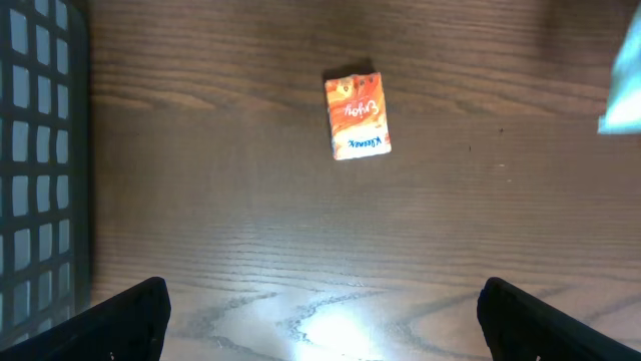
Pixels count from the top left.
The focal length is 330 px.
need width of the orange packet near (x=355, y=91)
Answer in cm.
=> Approximately 4.9 centimeters.
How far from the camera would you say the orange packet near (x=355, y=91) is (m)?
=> Approximately 0.294 meters.
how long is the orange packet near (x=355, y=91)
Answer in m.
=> Approximately 0.075 meters.
